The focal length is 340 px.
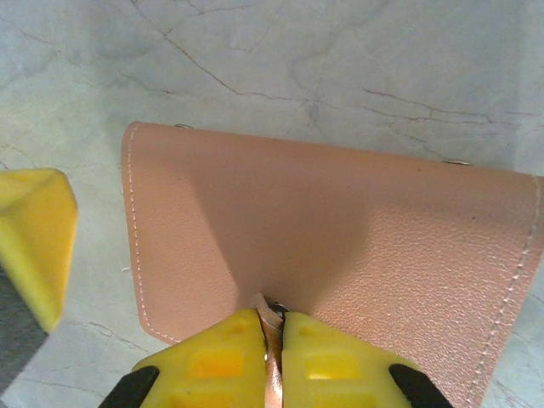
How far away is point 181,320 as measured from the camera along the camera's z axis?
0.12 m

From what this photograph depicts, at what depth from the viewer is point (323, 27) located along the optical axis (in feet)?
0.28

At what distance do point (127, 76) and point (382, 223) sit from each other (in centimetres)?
9.3

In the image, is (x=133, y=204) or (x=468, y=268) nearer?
(x=468, y=268)

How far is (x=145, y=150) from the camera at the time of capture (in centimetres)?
10.0

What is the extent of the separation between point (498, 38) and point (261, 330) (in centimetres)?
8.6

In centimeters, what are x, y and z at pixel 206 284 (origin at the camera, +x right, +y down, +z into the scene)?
(-2.0, 2.5, 10.7)

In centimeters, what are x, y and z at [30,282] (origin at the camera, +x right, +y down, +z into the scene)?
(-5.1, 1.7, 7.1)

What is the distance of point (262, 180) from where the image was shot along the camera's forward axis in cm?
8.9

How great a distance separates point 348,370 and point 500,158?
0.06 m

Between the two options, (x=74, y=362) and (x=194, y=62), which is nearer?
(x=194, y=62)

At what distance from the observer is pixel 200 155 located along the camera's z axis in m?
0.09

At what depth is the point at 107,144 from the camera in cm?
12.1

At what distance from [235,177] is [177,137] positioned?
0.072 ft

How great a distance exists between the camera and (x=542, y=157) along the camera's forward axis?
0.08m

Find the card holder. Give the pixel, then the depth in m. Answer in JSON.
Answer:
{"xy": [340, 229], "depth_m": 0.085}

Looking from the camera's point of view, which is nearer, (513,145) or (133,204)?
(513,145)

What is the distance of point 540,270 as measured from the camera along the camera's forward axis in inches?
3.25
